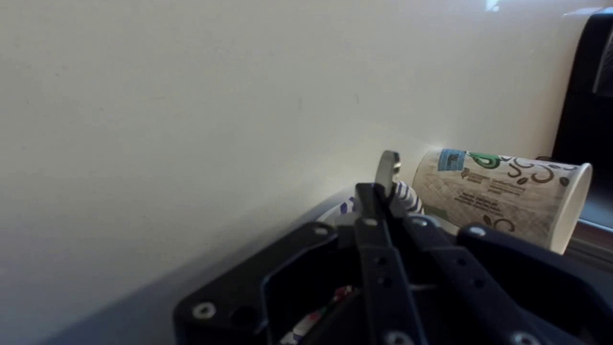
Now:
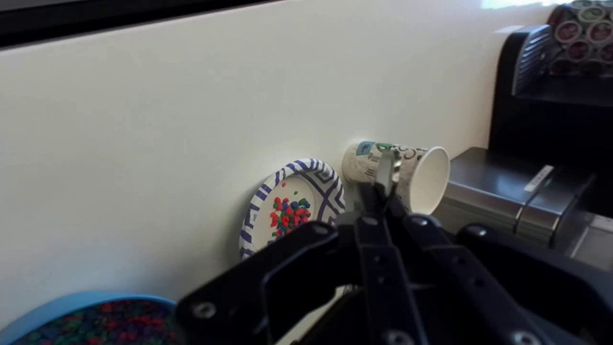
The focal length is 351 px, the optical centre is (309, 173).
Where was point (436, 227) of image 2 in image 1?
on the gripper
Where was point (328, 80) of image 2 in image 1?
[411, 53]
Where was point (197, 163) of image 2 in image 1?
[202, 190]
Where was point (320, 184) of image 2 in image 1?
hidden
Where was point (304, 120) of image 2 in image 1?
[373, 116]
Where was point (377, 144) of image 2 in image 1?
[473, 155]
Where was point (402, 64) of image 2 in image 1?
[493, 40]
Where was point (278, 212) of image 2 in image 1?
hidden
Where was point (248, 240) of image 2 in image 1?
hidden
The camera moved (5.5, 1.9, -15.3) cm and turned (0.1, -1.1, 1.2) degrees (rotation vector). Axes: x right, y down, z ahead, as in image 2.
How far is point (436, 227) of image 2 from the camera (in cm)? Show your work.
In image 1: it moves with the camera, so can't triangulate
Depth ~ 12.7 cm
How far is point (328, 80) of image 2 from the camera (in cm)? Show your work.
In image 1: (411, 53)
Lens distortion: small
Without the rotation = (411, 53) rotated by (-0.1, 1.1, -1.2) degrees = (416, 51)
Disparity in x = 416 - 328 = 88 px
Pixels from centre = 416 - 309 = 107 px
Depth = (focal length * move right - pixels from centre * move ahead) / disparity = (351 * 5.5 - 107 * (-15.3)) / 88 = (1930.5 - (-1637.1)) / 88 = 3567.6 / 88 = 40.5 cm
